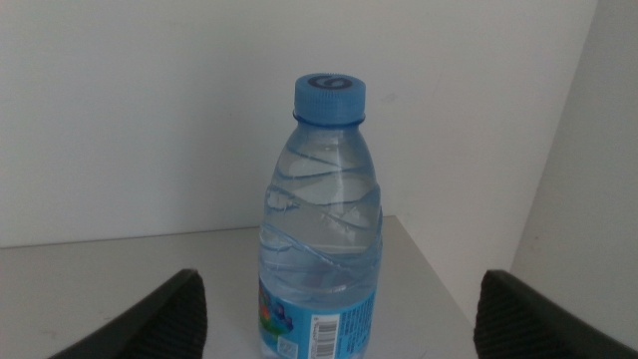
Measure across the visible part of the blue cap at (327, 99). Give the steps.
True span: about 3.2 cm
Edges: (294, 98), (364, 102)
Span in pixels = sqrt((364 - 294)^2 + (102 - 98)^2) = 70 px
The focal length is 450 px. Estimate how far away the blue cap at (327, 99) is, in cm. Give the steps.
Distance from the camera = focal length * true span / span in pixels = 450 * 3.2 / 70 = 20.6 cm
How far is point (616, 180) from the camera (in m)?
0.34
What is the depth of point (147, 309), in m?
0.09
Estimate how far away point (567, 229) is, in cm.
38.6
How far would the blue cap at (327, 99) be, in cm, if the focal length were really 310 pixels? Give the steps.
Distance from the camera = focal length * true span / span in pixels = 310 * 3.2 / 70 = 14.2 cm
